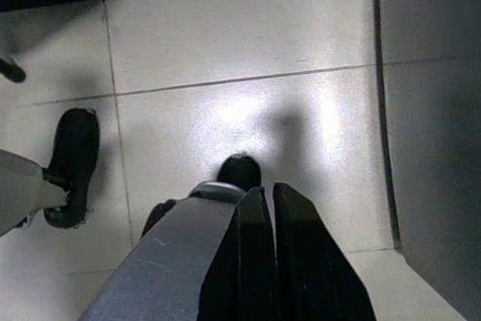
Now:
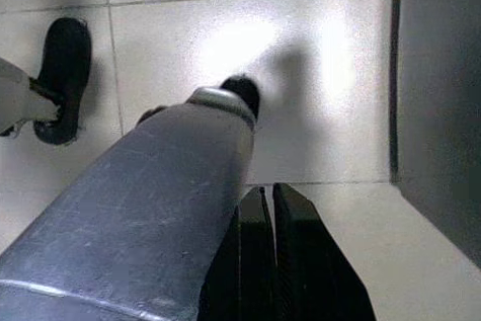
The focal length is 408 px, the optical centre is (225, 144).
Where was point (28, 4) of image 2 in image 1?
[41, 98]
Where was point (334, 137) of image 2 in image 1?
[335, 208]
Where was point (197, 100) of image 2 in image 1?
[201, 193]
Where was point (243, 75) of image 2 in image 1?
[243, 153]
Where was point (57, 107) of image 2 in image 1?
[66, 193]
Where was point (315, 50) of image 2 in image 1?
[309, 123]
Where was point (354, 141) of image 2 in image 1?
[355, 211]
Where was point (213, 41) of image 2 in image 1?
[213, 123]
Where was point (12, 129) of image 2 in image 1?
[25, 220]
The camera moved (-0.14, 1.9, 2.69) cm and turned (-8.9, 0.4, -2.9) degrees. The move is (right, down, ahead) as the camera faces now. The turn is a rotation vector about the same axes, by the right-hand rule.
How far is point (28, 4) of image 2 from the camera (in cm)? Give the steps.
Same point in image 1: (41, 98)
Lens distortion: small
With the camera's turn undone = (41, 98) rotated by (8.9, -0.4, 2.9) degrees = (36, 22)
Parallax in y = 22 - 4 = 18 px
Pixels from centre = 22 - 144 = -122 px
Depth = (focal length × move down - pixels from centre × move ahead) / parallax = (408 × 1.9 - (-122) × 2.69) / 18 = (775.2 - (-328.18)) / 18 = 1103.38 / 18 = 61.3 cm
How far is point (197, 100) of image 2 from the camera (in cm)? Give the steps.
Same point in image 1: (201, 193)
Lens distortion: small
With the camera's turn undone = (201, 193) rotated by (8.9, -0.4, 2.9) degrees = (197, 128)
Parallax in y = 128 - 100 = 28 px
Pixels from centre = 128 - 144 = -16 px
Depth = (focal length × move down - pixels from centre × move ahead) / parallax = (408 × 1.9 - (-16) × 2.69) / 28 = (775.2 - (-43.04)) / 28 = 818.24 / 28 = 29.2 cm
